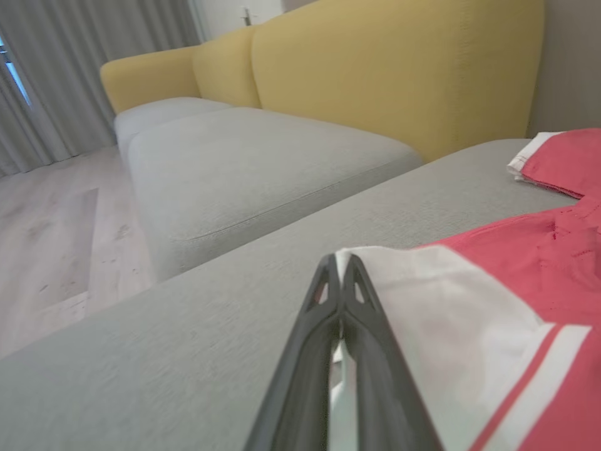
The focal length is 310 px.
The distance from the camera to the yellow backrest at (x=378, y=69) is 71.9 centimetres.
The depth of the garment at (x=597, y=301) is 14.7 centimetres.
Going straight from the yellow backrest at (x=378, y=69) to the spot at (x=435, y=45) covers 16.9 centimetres.
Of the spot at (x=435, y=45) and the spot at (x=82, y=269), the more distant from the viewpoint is the spot at (x=82, y=269).
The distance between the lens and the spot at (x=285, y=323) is 21.5 centimetres.
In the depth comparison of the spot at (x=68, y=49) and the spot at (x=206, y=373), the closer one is the spot at (x=206, y=373).
